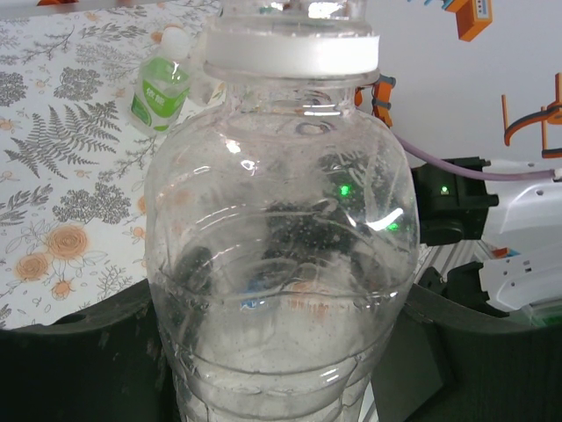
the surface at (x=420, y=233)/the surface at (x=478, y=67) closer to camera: surface at (x=420, y=233)
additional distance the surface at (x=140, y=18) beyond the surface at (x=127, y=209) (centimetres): 15.6
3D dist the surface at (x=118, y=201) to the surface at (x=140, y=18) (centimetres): 36.5
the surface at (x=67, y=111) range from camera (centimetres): 45.9
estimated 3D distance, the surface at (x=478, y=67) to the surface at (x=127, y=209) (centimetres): 67.0
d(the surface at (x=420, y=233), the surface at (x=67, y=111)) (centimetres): 46.9
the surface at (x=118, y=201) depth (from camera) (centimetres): 44.1
